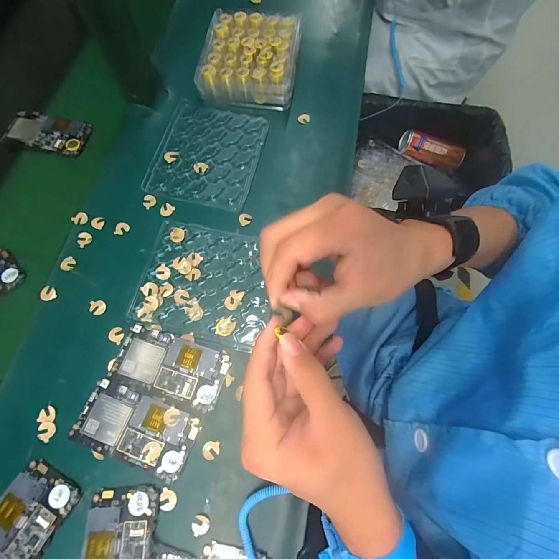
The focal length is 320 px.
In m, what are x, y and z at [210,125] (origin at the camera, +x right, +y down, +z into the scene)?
(-0.105, -0.233, 0.479)

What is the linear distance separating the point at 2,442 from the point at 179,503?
0.671 ft

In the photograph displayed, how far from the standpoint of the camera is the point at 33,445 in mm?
335

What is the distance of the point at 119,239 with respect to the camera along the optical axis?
419 mm

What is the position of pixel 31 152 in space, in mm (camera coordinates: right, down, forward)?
(-368, -189, 468)

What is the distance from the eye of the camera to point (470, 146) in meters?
0.717

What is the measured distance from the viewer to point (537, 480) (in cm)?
19.3

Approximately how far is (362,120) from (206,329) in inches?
23.13

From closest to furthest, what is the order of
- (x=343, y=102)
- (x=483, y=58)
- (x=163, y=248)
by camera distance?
(x=163, y=248)
(x=343, y=102)
(x=483, y=58)

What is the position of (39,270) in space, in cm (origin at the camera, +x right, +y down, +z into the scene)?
(-31.2, -1.2, 40.9)

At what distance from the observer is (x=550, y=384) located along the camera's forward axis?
0.203 metres

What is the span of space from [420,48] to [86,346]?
0.863 metres

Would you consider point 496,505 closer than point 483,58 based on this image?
Yes

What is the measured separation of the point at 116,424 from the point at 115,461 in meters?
0.035

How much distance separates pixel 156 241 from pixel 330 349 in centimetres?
28.1

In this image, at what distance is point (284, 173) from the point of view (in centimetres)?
46.4

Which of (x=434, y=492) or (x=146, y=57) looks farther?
(x=146, y=57)

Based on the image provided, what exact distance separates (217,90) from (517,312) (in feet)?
1.600

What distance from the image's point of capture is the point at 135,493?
1.050ft

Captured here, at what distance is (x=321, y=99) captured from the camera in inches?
20.24

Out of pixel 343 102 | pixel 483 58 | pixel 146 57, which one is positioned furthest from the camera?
pixel 483 58

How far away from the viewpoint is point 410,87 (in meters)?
0.726

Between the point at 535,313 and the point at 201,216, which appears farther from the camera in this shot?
the point at 201,216
